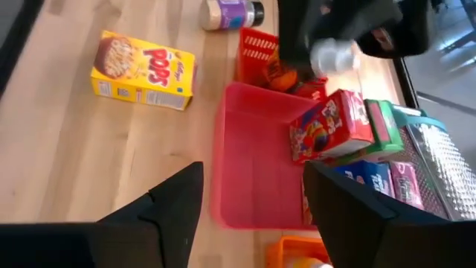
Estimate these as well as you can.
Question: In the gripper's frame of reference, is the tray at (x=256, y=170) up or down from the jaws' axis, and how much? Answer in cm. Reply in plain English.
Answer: It's 13 cm down.

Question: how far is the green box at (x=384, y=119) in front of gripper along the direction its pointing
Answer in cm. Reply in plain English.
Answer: That'd be 21 cm.

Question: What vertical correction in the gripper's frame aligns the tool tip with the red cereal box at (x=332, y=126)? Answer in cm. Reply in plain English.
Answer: It's 5 cm down in the gripper's frame.

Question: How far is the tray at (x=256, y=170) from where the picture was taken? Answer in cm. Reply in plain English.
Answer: It's about 36 cm away.

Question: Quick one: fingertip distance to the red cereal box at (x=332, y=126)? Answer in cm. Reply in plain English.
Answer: Looks like 24 cm.

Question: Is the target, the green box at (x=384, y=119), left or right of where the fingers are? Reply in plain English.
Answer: I'm going with right.

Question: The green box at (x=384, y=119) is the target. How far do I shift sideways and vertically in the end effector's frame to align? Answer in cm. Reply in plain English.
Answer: You'd move 18 cm right and 4 cm down.

